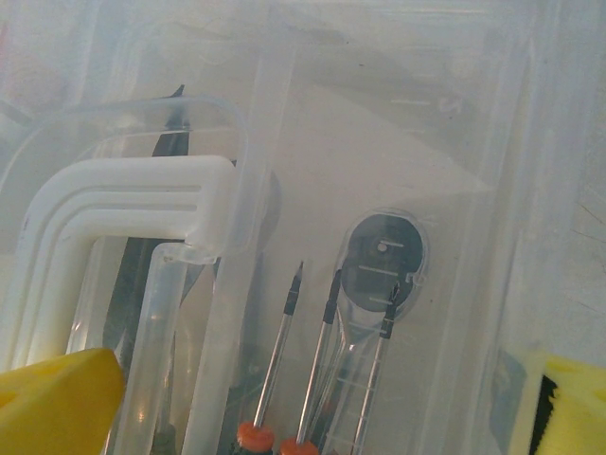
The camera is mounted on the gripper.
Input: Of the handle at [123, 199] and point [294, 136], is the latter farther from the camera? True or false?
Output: true
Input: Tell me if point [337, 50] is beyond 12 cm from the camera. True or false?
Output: true
